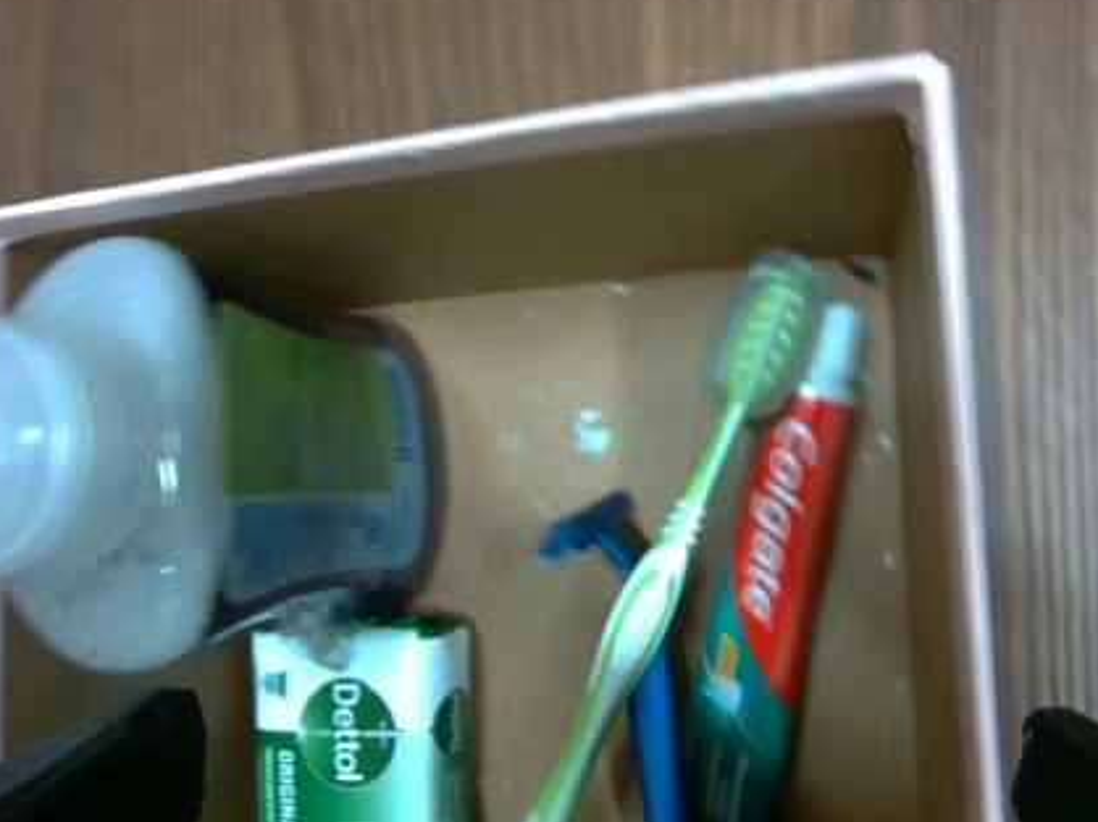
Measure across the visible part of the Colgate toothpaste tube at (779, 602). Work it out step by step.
True size ≈ 2.2 cm
Endpoints: (722, 592), (812, 609)
Apparent size = √((812 − 722)² + (609 − 592)²) = 92 px
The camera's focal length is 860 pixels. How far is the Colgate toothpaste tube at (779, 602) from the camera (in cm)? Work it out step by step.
Depth = focal length × true size / apparent size = 860 × 2.2 / 92 = 20.6 cm
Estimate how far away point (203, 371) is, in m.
0.159
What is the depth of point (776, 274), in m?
0.210
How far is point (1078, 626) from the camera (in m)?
0.202
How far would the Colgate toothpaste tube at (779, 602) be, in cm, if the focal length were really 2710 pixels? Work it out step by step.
Depth = focal length × true size / apparent size = 2710 × 2.2 / 92 = 64.8 cm
